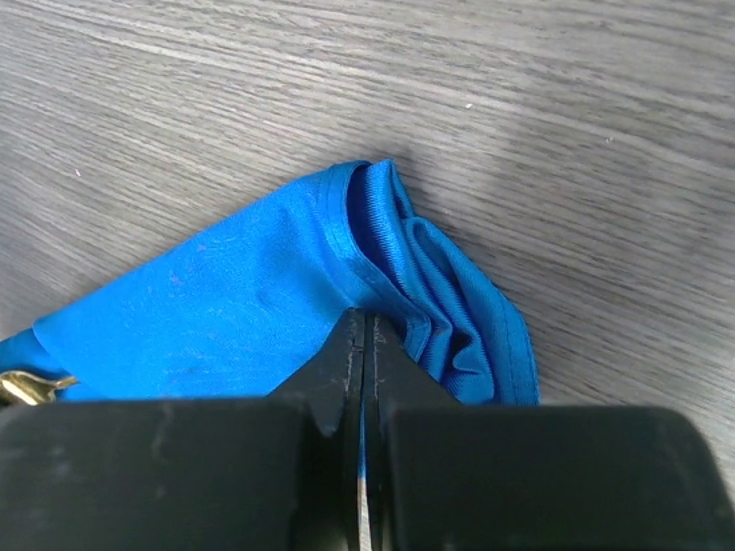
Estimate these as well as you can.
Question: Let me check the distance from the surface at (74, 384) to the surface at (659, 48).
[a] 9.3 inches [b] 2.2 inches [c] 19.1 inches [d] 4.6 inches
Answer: [a] 9.3 inches

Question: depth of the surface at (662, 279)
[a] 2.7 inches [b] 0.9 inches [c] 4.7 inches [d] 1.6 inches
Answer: [c] 4.7 inches

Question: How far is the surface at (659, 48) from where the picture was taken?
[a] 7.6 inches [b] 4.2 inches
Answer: [b] 4.2 inches

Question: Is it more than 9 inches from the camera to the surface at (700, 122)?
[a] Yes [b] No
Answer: [b] No

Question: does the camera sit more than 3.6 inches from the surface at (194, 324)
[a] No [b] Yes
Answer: [b] Yes

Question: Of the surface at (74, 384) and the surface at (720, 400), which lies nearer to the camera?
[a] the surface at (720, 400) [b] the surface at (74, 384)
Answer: [a] the surface at (720, 400)

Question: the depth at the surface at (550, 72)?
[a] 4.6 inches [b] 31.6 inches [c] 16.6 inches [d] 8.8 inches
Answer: [a] 4.6 inches

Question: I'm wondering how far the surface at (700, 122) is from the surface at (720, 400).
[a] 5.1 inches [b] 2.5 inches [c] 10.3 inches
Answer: [b] 2.5 inches

